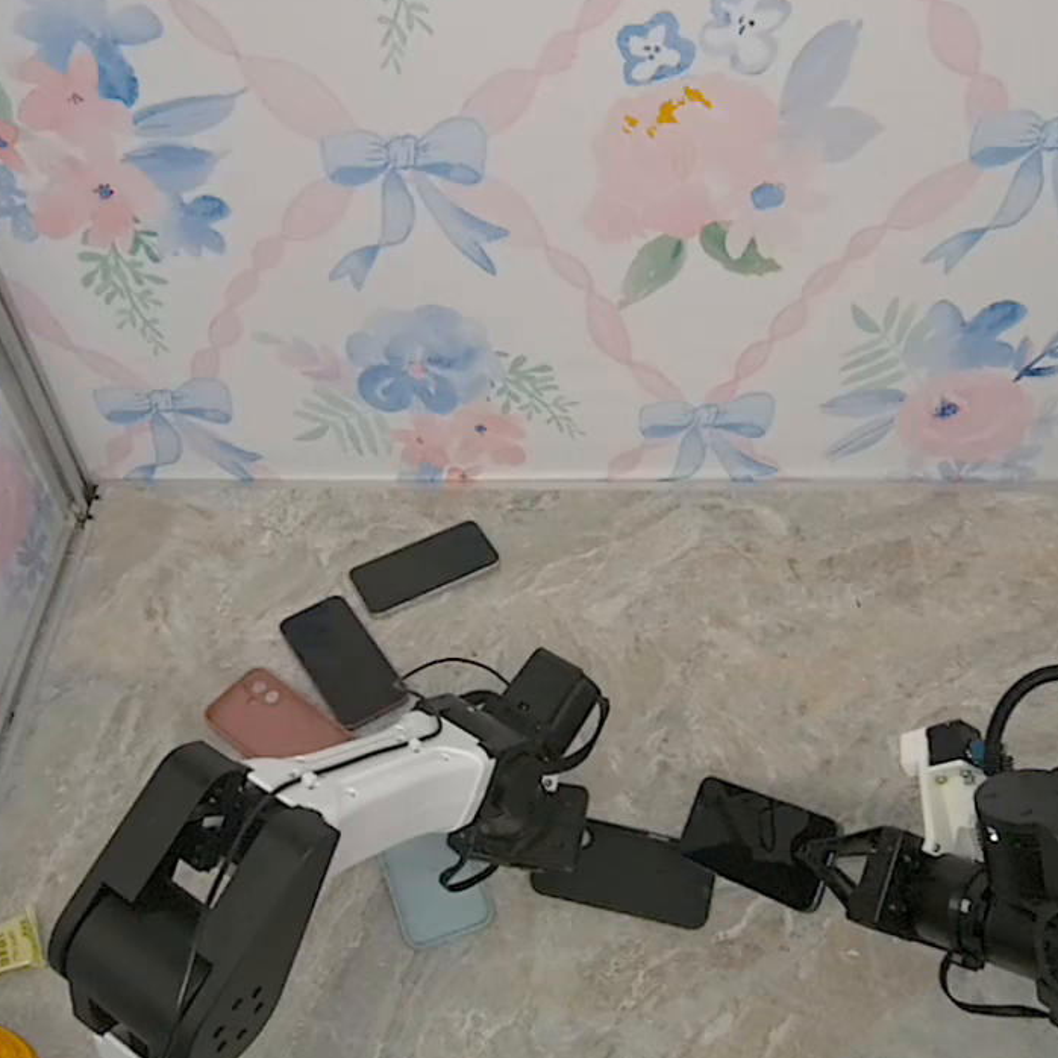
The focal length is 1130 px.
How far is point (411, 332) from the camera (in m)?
1.12
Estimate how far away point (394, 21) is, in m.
0.90
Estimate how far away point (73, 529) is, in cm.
125.9
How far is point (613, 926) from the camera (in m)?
0.92
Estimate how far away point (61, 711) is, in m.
1.06
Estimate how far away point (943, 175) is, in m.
0.99
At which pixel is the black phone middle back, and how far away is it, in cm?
(353, 675), 108.6 cm
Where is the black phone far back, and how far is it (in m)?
(402, 576), 1.150 m
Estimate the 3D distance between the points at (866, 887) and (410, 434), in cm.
70.6
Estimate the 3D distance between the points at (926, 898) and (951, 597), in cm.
50.4
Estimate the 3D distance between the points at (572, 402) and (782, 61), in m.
0.39
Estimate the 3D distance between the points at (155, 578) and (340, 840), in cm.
72.4
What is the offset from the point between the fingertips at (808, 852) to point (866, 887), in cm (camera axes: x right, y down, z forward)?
1.6, 0.2, -9.3
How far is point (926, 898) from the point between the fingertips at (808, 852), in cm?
11.8
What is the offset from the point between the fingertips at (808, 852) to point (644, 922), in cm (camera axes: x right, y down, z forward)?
-10.9, 8.1, 11.1
